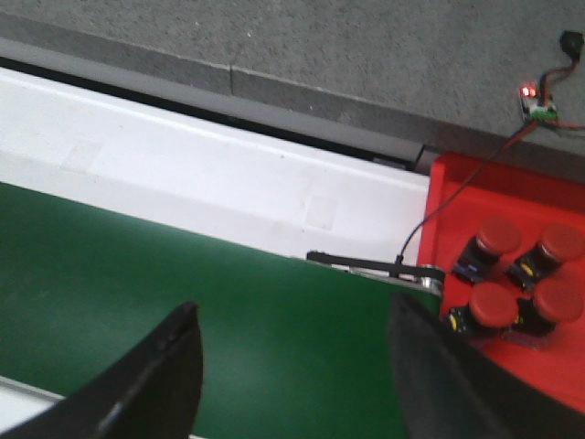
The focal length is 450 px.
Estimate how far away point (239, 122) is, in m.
0.55
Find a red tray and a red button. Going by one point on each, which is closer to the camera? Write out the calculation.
Red tray: at (535, 200), depth ≈ 50.1 cm
Red button: at (492, 304), depth ≈ 35.2 cm
Comparison: 35.2 < 50.1
Closer: red button
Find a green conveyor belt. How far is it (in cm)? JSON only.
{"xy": [293, 329], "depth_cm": 34.3}
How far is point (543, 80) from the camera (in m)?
0.46
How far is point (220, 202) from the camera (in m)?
0.48
